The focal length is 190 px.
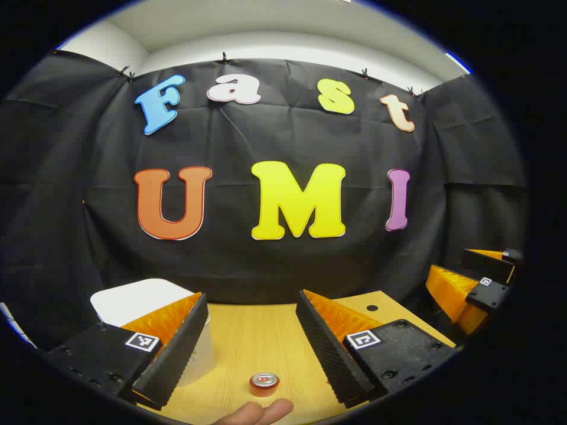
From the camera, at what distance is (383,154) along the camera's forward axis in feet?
2.25

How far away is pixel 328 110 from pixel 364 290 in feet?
2.77

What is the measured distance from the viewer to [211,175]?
56.9 centimetres

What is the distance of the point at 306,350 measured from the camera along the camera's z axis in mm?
402

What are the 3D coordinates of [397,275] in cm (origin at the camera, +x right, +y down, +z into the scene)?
(52.9, 30.9, 69.7)

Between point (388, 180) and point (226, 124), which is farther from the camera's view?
point (388, 180)

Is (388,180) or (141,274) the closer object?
(141,274)

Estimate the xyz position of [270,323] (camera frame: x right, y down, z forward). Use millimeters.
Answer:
(-28, 426, 536)

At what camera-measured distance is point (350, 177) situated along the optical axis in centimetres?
65.6

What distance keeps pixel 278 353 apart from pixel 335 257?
16.29 inches

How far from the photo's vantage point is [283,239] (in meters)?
0.61

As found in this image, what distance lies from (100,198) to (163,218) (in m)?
0.33

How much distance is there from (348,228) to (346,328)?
2.014 ft

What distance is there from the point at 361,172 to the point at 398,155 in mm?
247

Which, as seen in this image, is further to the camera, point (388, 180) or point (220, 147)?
point (388, 180)

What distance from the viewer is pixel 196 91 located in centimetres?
56.3

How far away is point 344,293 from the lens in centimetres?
66.3

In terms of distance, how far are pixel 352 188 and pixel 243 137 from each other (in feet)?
1.44

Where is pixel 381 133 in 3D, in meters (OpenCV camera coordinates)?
(0.453, -0.394, 0.695)

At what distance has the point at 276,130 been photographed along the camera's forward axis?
611 mm

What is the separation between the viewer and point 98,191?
1.552 feet
